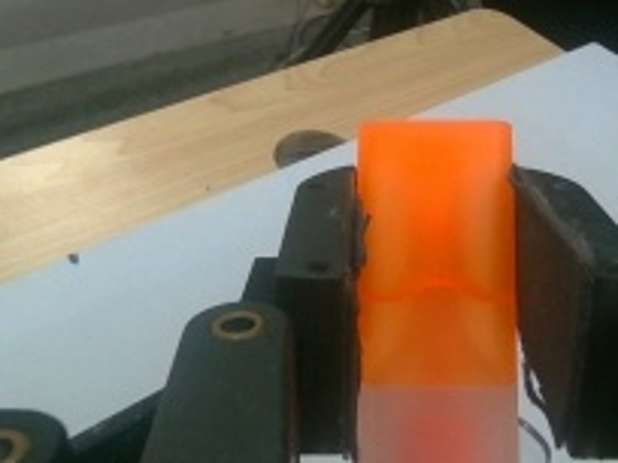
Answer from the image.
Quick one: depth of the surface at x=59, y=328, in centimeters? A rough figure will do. 28cm
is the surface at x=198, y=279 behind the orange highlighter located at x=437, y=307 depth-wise yes
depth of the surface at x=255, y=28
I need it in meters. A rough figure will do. 1.71m
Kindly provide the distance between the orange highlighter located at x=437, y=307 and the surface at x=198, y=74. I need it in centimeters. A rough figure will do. 152cm
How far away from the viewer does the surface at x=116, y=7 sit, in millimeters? 1724mm
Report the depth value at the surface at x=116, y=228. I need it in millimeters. 343mm
